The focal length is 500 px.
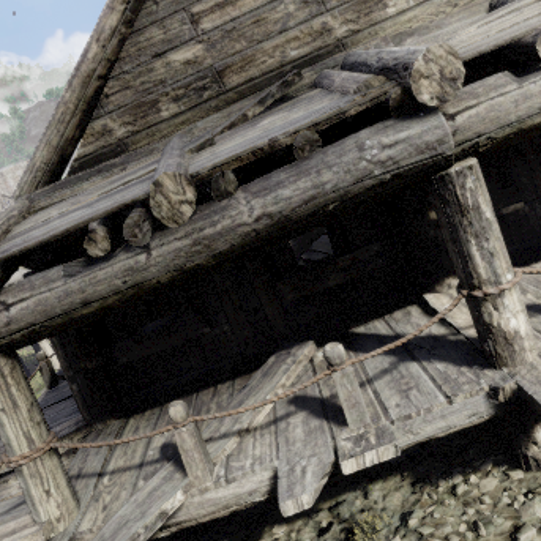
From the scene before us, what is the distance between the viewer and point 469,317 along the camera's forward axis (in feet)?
17.9

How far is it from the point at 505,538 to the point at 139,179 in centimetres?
468

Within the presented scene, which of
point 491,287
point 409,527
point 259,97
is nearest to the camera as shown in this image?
point 491,287

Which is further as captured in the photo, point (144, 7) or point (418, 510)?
point (144, 7)

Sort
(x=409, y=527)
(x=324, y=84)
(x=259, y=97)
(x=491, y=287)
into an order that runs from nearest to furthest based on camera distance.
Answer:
(x=491, y=287), (x=409, y=527), (x=324, y=84), (x=259, y=97)

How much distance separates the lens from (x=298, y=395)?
17.6 feet

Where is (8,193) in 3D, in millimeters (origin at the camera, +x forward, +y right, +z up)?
(34091, -17813, 5116)

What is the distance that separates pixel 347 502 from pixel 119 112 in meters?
5.52

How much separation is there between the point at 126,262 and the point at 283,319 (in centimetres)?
274

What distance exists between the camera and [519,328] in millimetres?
4312

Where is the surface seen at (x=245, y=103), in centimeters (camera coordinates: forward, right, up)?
(628, -32, 198)

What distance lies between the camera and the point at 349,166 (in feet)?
13.8

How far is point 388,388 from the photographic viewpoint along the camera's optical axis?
4.84 meters

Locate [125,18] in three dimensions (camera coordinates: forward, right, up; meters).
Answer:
(6.30, -1.76, 2.99)

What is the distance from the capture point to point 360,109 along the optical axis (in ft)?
14.2

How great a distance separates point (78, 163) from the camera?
6.73m

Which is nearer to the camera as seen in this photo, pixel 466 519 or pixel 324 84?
pixel 466 519

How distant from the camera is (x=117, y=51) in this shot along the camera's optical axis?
6.44 meters

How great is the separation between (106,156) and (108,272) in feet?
9.47

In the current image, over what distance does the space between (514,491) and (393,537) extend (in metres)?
1.18

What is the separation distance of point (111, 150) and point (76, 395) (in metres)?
3.25

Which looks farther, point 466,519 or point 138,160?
point 138,160

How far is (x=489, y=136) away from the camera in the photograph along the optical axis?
14.2ft
